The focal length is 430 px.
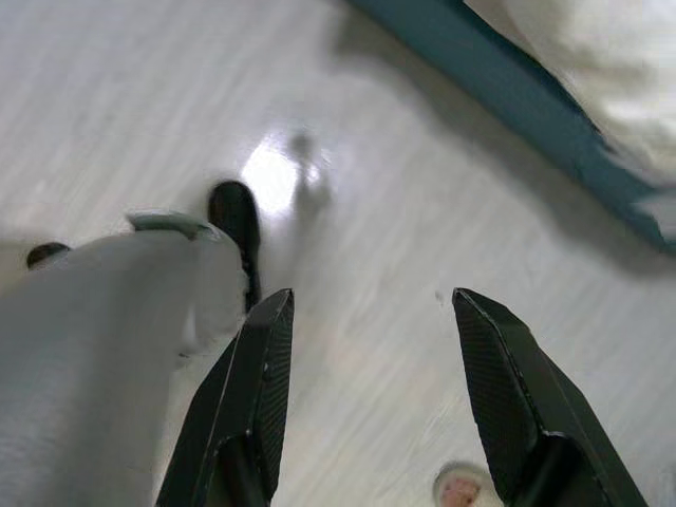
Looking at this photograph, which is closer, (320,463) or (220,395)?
(220,395)

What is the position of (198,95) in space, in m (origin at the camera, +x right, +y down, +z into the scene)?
(-0.195, -0.214, 0.594)

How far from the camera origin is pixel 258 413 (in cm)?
7.2

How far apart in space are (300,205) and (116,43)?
0.325 metres

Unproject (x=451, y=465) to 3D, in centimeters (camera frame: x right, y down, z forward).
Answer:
(18.5, 35.3, 69.8)

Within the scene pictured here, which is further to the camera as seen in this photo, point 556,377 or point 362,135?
point 362,135

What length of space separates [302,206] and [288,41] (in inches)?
9.02

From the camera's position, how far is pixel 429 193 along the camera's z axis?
2.057 feet

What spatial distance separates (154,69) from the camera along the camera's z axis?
1.906 ft

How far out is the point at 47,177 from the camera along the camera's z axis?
0.592 meters

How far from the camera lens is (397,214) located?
630 millimetres

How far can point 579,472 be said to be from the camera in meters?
0.065

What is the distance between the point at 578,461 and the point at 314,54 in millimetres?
616

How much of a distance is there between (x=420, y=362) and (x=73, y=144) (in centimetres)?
59.7

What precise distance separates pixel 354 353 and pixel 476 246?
0.249m

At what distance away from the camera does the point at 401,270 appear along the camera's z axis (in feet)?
2.117

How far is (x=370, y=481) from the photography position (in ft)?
2.307

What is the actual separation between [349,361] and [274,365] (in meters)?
0.606

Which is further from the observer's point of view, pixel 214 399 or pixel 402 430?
pixel 402 430

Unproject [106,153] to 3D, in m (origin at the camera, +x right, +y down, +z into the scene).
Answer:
(-0.323, -0.133, 0.593)

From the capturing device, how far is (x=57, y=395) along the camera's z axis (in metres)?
0.122
